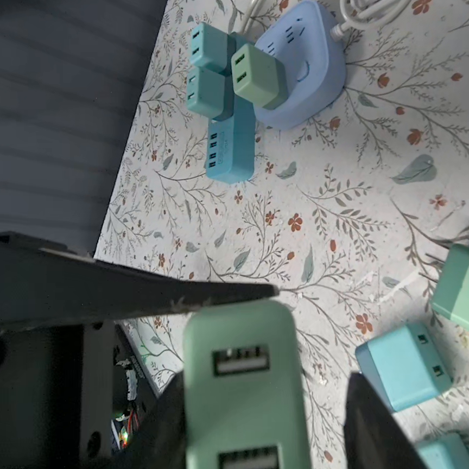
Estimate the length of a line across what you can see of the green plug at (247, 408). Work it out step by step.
Physical span: about 2.5 cm
Edge pixels: (185, 411), (304, 407)
Span in the image = sqrt((304 - 185)^2 + (411 - 407)^2) = 119 px
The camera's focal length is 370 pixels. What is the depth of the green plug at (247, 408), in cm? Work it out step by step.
Depth = focal length * physical span / span in the image = 370 * 2.5 / 119 = 7.8 cm
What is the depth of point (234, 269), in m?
0.401
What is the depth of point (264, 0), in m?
0.443
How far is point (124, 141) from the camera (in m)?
0.722
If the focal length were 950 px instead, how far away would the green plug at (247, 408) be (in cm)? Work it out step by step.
Depth = focal length * physical span / span in the image = 950 * 2.5 / 119 = 20.0 cm
